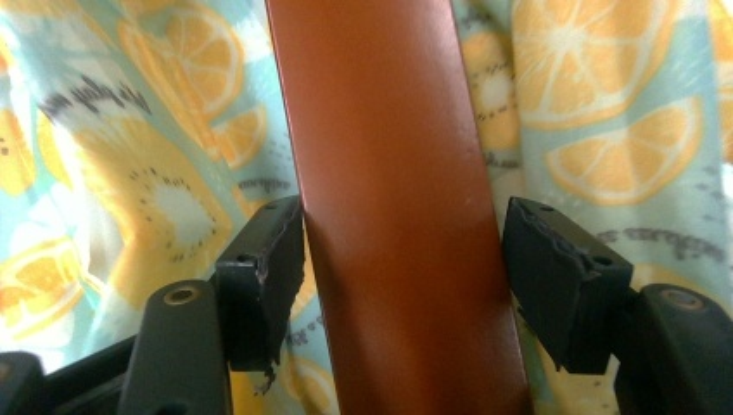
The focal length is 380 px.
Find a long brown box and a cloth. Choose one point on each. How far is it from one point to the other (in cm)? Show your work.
Long brown box: pixel (410, 277), depth ≈ 9.0 cm
Cloth: pixel (146, 159), depth ≈ 8.1 cm
Offset across the image ≈ 6.4 cm
Depth offset = 9.0 - 8.1 = 0.9 cm
Total distance = sqrt(offset across the image^2 + depth offset^2) = sqrt(6.4^2 + 0.9^2) = 6.5 cm
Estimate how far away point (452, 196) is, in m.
0.09
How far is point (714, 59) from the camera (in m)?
0.08
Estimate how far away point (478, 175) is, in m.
0.09
